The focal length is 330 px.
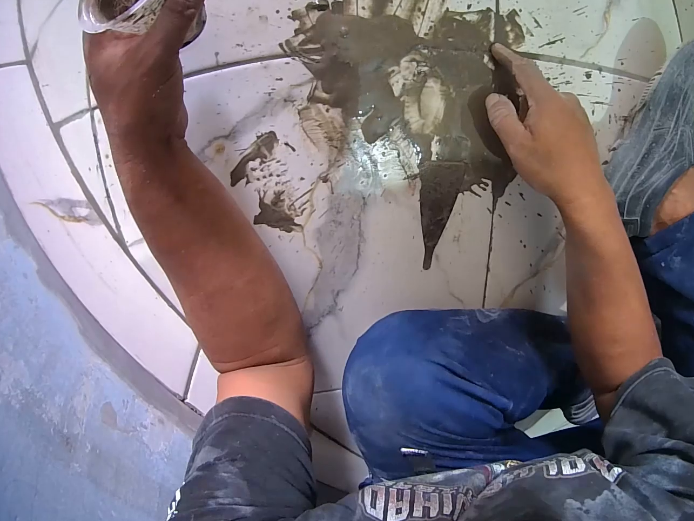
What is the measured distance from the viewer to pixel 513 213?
332 millimetres

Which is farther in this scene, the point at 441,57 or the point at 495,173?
the point at 495,173

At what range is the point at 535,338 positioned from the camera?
0.37 m

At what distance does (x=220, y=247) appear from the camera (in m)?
0.23

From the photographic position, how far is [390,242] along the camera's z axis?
1.099 ft

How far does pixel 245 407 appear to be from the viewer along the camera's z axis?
0.23m

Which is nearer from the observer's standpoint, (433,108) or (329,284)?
(433,108)

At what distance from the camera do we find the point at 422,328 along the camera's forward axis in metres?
0.28

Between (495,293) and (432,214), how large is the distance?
0.486 feet

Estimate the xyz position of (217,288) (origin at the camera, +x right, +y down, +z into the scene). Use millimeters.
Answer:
(-97, 22, 235)

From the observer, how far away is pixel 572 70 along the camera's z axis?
0.25 metres

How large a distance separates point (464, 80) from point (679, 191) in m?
0.27

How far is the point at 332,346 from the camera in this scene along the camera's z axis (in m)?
0.40

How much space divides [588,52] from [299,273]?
40.1 centimetres

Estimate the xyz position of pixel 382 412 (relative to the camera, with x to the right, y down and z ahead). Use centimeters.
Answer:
(2.6, 13.0, 26.4)

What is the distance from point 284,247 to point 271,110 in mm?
131

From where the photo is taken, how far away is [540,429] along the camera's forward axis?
25.44 inches

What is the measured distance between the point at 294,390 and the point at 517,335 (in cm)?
24.8

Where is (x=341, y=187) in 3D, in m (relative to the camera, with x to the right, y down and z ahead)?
(-0.006, -0.066, 0.301)

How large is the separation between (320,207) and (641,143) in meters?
0.35

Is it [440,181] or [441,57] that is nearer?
[441,57]
